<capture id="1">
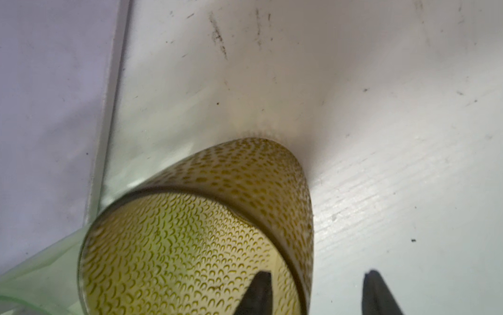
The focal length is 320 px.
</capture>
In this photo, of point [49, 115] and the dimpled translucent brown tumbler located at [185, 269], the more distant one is point [49, 115].
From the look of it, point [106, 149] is 0.195 m from the camera.
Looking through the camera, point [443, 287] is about 0.168 m away.
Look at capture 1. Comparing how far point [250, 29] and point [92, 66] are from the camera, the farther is point [92, 66].
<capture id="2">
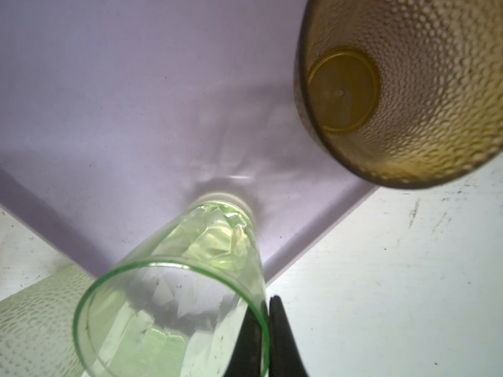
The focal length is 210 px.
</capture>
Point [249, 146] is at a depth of 0.142 m.
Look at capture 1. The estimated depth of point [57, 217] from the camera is 0.221 m.
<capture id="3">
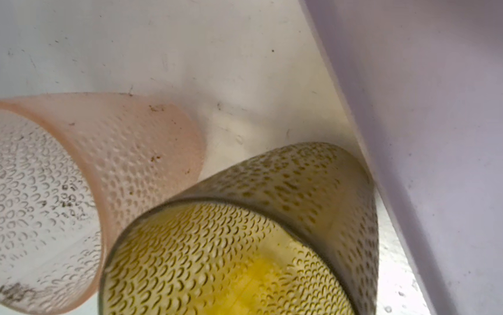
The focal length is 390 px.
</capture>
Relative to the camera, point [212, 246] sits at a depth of 0.166 m.
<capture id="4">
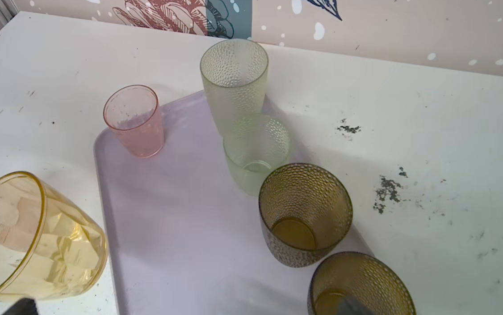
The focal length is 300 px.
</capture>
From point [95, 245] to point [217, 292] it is 0.144 m.
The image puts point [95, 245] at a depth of 0.250 m.
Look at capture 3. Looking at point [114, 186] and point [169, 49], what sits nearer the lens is point [114, 186].
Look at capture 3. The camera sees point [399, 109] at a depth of 0.162 m.
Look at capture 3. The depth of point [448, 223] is 0.167 m.
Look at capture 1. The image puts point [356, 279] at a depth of 0.182 m.
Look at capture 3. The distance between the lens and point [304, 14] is 0.170 m.
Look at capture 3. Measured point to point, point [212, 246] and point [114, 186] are 0.042 m apart.
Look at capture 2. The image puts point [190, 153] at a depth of 0.145 m.
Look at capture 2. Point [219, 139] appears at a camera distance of 0.142 m.
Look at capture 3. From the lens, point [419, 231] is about 0.174 m away.
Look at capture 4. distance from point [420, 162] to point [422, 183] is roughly 0.028 m
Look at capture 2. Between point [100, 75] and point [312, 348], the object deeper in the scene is point [312, 348].
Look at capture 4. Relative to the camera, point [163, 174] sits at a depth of 0.404 m.
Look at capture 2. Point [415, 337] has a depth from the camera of 0.176 m.
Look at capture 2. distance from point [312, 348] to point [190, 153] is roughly 0.186 m
